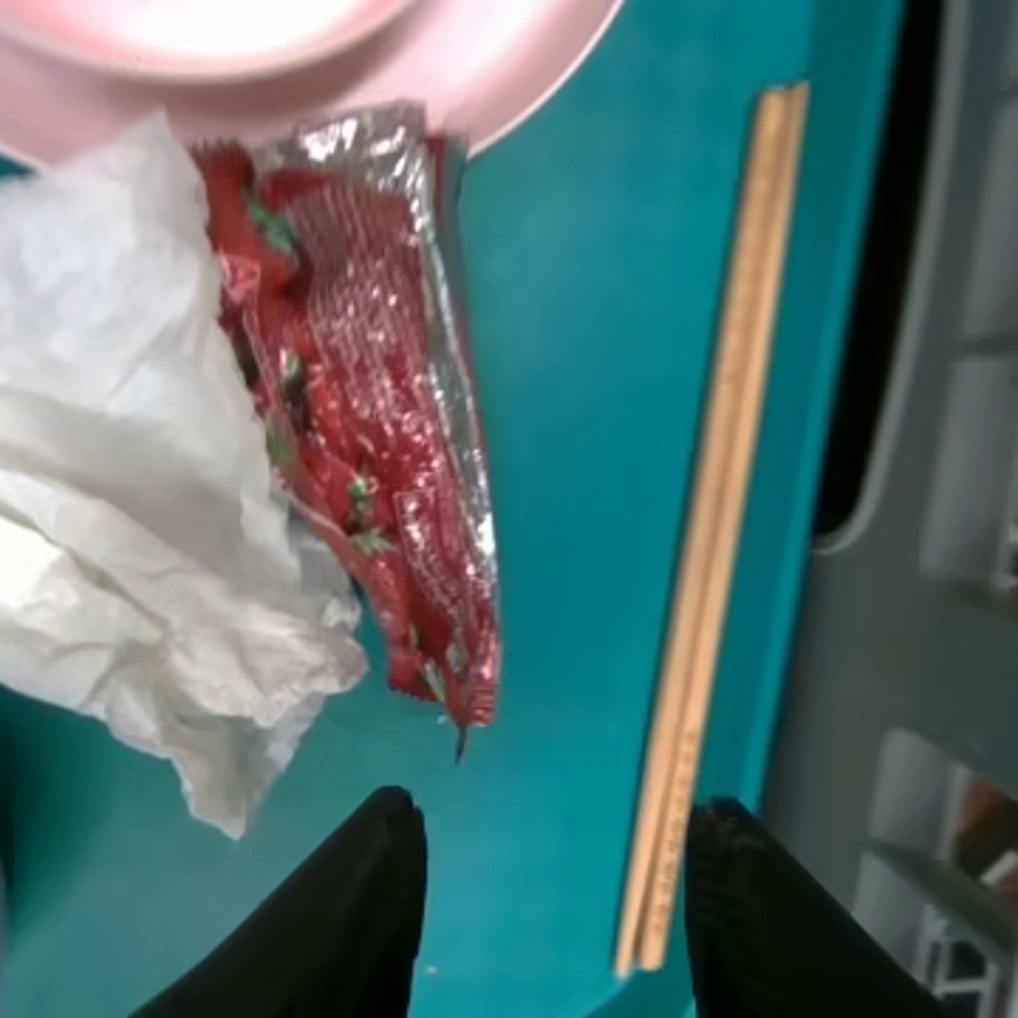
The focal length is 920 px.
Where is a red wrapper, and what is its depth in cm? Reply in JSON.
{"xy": [335, 199], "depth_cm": 16.8}
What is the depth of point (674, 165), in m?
0.23
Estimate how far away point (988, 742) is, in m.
0.18
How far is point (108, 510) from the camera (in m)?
0.18
